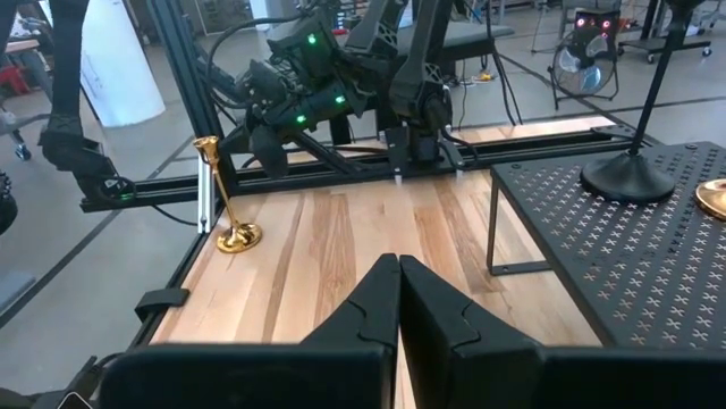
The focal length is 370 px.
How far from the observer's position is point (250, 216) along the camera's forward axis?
2.020 ft

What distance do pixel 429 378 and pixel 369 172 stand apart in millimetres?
596

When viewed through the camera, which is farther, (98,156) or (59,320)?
(59,320)

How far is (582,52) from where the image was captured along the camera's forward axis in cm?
305.7

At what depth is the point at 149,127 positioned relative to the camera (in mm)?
3902

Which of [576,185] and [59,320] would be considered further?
[59,320]

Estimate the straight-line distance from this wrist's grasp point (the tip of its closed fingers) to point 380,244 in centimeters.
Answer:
40.1

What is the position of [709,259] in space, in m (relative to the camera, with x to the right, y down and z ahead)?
(0.224, 0.034, 0.237)

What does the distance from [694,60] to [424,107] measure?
4.569 metres

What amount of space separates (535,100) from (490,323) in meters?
3.676

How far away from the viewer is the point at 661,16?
3.823 metres

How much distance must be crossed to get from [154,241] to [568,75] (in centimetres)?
340.5

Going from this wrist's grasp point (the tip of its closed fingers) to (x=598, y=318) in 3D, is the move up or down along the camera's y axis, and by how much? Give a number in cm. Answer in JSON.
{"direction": "down", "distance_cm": 4.5}

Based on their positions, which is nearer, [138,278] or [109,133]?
[138,278]

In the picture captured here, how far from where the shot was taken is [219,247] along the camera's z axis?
544 mm

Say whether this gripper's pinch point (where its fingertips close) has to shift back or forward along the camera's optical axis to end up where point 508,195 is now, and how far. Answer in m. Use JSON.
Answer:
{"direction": "forward", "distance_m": 0.228}

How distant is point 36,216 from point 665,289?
11.474 feet

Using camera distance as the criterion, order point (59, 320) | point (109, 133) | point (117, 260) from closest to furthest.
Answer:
point (59, 320)
point (117, 260)
point (109, 133)

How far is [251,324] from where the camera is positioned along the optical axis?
0.415 meters

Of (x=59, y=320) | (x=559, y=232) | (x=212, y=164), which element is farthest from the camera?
(x=59, y=320)

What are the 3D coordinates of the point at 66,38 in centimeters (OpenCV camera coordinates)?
(-46.1, -26.2, 56.5)

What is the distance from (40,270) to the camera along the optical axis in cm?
206.2

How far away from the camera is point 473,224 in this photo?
524 millimetres

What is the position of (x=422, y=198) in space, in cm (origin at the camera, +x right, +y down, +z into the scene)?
(9.4, -1.5, 59.8)

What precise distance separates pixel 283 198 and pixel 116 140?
12.731 feet

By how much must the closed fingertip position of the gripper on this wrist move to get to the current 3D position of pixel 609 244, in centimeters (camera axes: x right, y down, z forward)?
(16.3, 0.8, 15.0)

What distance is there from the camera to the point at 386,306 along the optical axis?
71 millimetres
